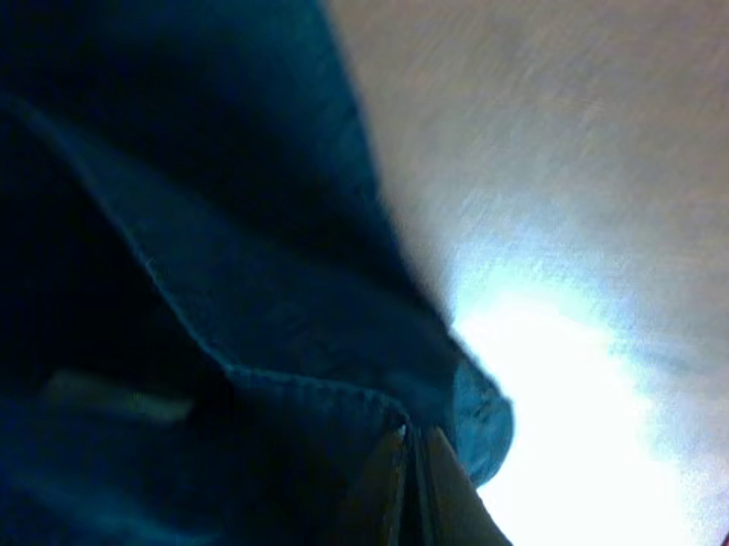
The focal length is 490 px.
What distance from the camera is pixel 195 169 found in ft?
0.71

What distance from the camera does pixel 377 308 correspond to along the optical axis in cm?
23.3

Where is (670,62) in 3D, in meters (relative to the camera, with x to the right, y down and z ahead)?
(0.136, -0.093, 0.205)

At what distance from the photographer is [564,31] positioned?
0.20m

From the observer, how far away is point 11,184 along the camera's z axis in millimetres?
210

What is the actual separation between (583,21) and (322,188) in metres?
0.13

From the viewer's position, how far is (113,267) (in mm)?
224

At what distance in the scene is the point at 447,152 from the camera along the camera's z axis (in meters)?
0.21

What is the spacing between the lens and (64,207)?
214 millimetres

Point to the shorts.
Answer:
[155, 273]

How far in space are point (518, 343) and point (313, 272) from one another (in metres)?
0.11

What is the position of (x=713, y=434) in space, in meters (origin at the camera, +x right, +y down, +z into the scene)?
(0.222, 0.103, 0.293)

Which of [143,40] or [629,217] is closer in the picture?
[143,40]

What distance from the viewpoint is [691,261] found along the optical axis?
0.24 m

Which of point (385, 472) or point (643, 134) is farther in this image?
point (643, 134)

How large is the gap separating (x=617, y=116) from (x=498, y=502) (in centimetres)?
23.3

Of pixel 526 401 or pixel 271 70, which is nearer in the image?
pixel 271 70

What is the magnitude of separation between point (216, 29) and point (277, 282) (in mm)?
103
